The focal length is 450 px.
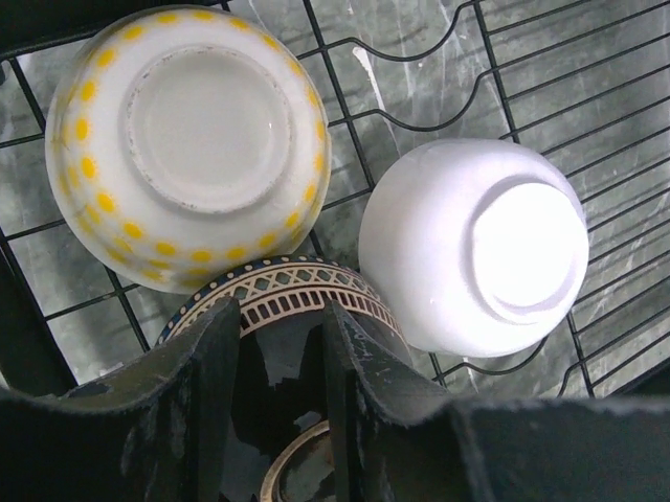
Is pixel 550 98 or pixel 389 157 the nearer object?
pixel 389 157

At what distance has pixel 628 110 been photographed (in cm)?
30.9

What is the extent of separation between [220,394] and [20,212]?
15.3cm

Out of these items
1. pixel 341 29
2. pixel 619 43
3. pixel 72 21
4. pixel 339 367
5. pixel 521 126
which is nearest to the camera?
pixel 339 367

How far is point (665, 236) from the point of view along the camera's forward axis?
0.328 meters

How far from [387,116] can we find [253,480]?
0.190 metres

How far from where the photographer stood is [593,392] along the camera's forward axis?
1.028 ft

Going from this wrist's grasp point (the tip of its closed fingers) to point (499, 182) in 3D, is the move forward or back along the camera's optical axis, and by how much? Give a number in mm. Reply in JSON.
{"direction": "forward", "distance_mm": 45}

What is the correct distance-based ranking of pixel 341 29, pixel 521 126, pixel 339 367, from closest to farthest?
pixel 339 367, pixel 341 29, pixel 521 126

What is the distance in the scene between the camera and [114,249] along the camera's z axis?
15.3 centimetres

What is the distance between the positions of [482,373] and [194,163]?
221 mm

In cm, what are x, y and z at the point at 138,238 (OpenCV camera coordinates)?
(-6.6, -0.4, 14.7)

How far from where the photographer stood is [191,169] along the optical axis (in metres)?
0.140

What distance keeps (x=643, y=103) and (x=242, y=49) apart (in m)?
0.285

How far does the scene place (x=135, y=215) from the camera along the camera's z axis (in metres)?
0.143

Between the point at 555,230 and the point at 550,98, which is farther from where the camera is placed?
the point at 550,98

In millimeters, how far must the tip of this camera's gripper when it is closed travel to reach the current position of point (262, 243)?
25

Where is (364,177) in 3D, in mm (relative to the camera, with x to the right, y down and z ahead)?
(16, -40, 248)

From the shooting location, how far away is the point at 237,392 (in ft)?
0.446

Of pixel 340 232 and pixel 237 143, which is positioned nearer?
pixel 237 143

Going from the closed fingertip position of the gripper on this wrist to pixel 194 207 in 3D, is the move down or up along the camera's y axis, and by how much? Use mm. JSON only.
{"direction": "up", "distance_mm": 32}

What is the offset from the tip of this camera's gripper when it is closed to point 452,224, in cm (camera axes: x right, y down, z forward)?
(6.5, -2.9, 3.8)

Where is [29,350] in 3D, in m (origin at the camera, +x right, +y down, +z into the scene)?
(-0.119, 0.039, 0.166)

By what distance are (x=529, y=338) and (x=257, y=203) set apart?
13.6 cm

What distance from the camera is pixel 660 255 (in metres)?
0.326

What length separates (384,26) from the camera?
24.5 centimetres

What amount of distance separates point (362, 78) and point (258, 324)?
0.160 meters
